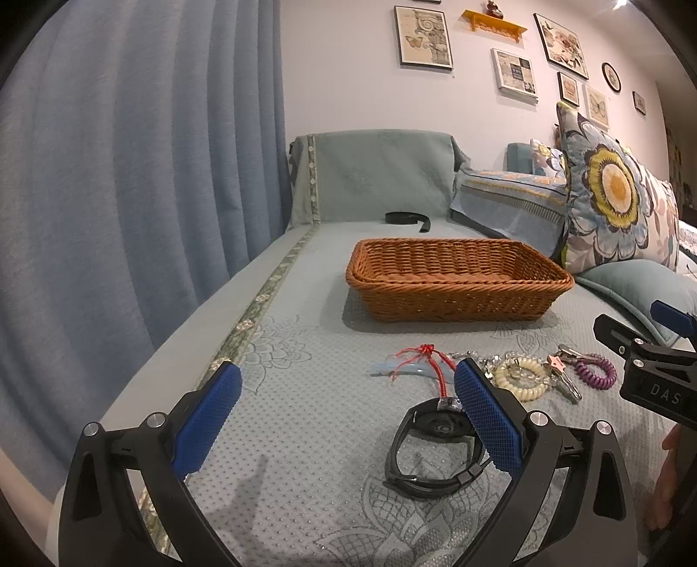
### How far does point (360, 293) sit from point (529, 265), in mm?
279 millimetres.

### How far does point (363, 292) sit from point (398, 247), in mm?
173 millimetres.

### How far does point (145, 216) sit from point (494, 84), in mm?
1776 millimetres.

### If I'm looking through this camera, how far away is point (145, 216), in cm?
37.2 centimetres.

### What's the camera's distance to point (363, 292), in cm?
29.3 centimetres.

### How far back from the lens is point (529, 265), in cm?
35.0 centimetres.

